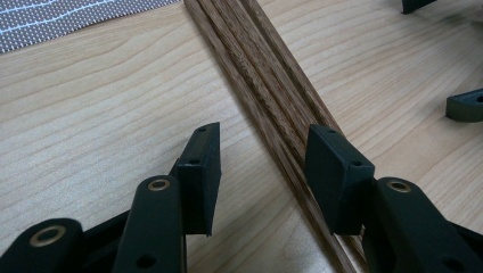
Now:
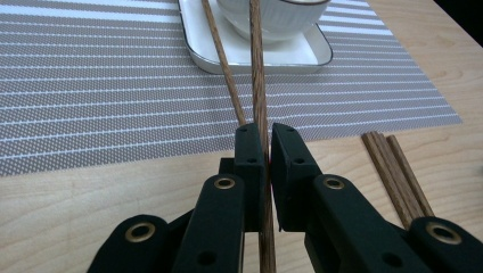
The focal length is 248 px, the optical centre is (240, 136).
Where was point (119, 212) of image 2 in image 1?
out of view
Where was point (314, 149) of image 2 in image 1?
[110, 35]
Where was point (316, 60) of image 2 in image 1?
out of view
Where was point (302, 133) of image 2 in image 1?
[85, 17]
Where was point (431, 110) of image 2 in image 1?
out of view
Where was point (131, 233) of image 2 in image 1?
on the gripper
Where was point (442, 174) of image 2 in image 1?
[324, 19]
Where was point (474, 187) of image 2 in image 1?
[370, 23]
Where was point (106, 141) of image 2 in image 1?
out of view
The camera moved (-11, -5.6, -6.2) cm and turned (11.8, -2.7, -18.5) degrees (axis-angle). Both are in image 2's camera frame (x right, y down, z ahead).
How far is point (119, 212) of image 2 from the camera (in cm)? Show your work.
In image 1: out of view, so can't triangulate
Depth: about 14.8 cm
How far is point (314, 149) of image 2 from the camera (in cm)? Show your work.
In image 1: (110, 35)
Lens distortion: small
Corrected for the turn = (110, 35) rotated by (-11.8, 2.7, 18.5) degrees = (160, 61)
Disparity in x = 160 - 314 = -154 px
Pixels from centre = 160 - 240 = -80 px
Depth = (focal length * move right - pixels from centre * move ahead) / disparity = (248 * (-11) - (-80) * (-6.2)) / (-154) = (-2728 - 496) / (-154) = -3224 / (-154) = 20.9 cm
